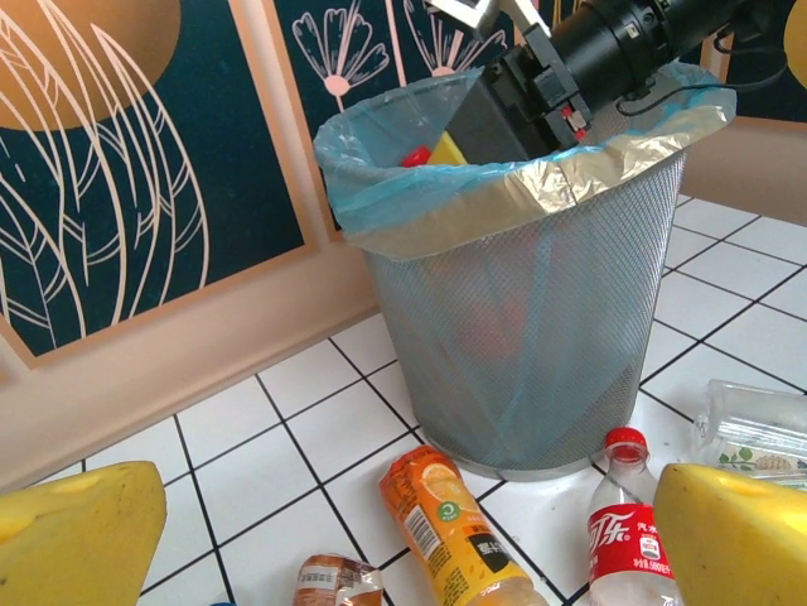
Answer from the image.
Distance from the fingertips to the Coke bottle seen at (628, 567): 27.0 centimetres.
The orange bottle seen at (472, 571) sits 30.8 centimetres from the camera.
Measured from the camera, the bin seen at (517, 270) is 27.7 centimetres away.
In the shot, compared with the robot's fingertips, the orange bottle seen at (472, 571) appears lower.
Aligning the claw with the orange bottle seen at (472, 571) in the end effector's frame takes 4.2 centimetres right and 21.2 centimetres down.
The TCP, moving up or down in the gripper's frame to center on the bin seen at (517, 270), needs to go 3.4 centimetres down.
